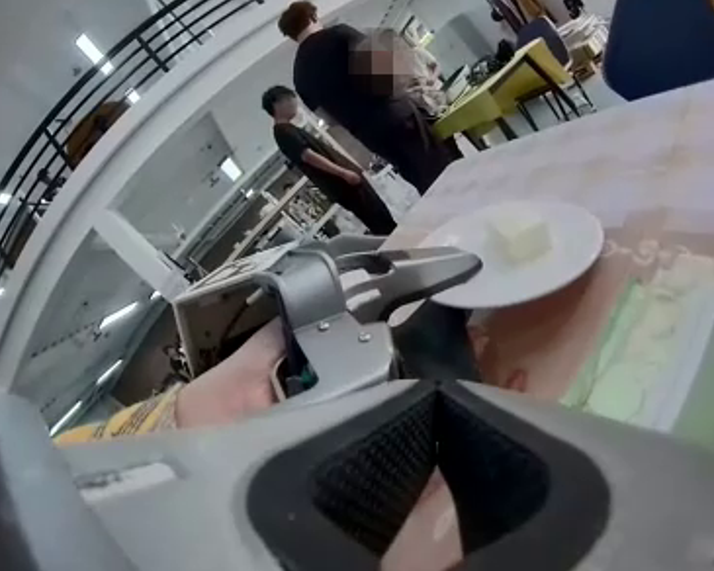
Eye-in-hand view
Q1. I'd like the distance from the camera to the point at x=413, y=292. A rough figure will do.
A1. 17 cm

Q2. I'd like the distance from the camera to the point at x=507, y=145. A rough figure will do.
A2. 37 cm

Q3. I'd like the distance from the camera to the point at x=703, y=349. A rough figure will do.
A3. 7 cm

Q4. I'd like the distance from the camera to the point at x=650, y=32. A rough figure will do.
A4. 26 cm

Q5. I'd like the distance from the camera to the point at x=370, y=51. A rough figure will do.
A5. 114 cm

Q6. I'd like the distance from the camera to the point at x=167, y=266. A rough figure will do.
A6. 264 cm

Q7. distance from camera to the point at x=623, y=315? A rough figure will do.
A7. 12 cm

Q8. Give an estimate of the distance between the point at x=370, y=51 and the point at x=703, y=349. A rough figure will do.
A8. 155 cm

